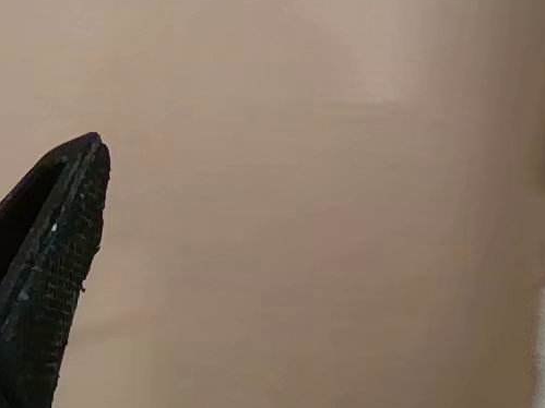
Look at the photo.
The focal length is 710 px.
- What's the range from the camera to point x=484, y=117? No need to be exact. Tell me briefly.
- The camera is separated from point x=484, y=117 by 236 mm.
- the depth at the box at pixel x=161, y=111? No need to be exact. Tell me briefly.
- The box at pixel x=161, y=111 has a depth from the camera of 259 mm.
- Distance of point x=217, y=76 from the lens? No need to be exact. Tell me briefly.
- Point x=217, y=76 is at a depth of 253 mm.
